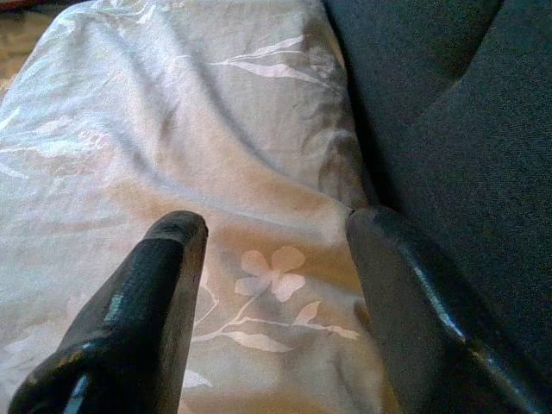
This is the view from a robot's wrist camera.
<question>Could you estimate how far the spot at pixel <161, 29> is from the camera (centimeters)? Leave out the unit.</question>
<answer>33.8</answer>
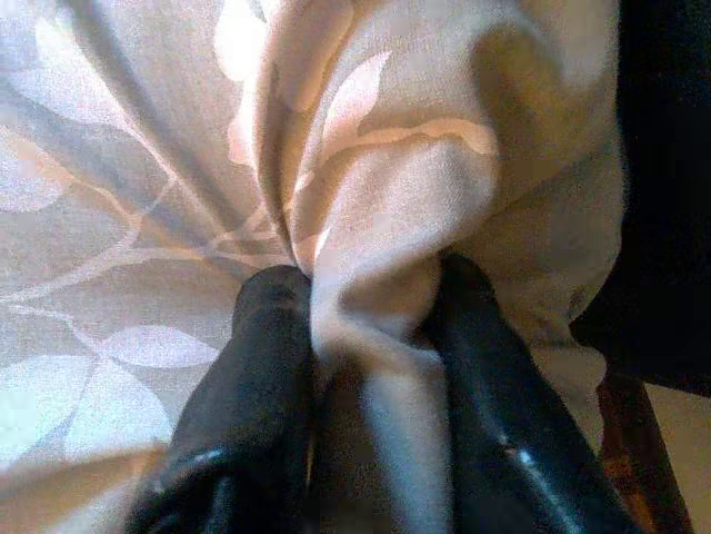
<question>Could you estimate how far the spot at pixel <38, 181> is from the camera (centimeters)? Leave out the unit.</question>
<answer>8.8</answer>
